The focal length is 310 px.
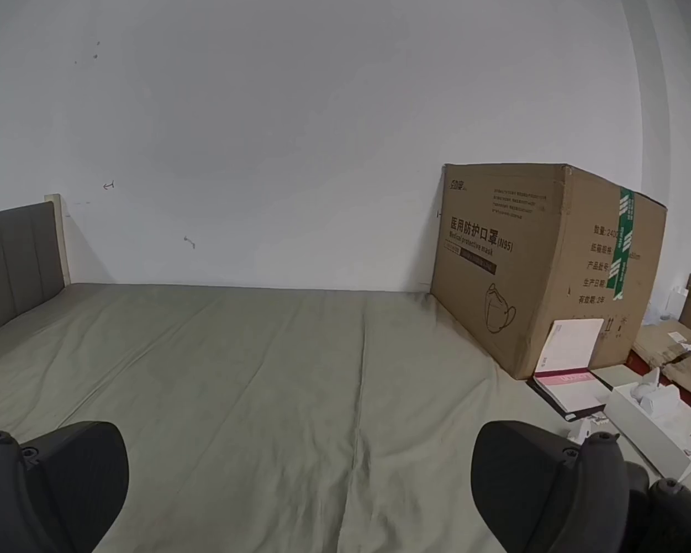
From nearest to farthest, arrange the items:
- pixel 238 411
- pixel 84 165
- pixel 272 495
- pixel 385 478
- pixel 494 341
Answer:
pixel 272 495
pixel 385 478
pixel 238 411
pixel 494 341
pixel 84 165

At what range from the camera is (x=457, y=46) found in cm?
95.6

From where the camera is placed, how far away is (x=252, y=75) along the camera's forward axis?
2.948ft

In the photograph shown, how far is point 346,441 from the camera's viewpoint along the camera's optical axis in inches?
18.06

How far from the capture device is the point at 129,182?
36.48 inches

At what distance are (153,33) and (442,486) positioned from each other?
150.5 cm

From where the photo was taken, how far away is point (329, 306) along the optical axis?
0.992 m

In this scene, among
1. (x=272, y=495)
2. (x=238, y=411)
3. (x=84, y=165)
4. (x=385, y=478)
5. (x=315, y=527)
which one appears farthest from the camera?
(x=84, y=165)

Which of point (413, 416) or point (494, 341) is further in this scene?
point (494, 341)

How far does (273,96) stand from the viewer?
3.066ft

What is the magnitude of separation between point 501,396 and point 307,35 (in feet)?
3.969

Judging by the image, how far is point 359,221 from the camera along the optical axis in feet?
3.650

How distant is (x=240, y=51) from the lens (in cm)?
86.2

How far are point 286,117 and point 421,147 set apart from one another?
1.603 ft

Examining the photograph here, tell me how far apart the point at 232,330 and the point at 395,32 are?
45.18 inches

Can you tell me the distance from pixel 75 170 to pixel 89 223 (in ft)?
0.746

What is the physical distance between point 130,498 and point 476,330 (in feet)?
2.974

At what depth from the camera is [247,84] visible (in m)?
0.906

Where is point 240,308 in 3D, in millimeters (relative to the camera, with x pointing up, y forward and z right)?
(-97, 906, -315)

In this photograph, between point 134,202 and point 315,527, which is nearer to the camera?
point 315,527

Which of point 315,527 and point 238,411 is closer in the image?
point 315,527

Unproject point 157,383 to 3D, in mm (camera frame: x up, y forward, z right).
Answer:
(-214, 518, -365)

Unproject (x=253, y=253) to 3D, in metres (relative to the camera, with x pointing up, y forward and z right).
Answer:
(0.084, 1.086, -0.326)
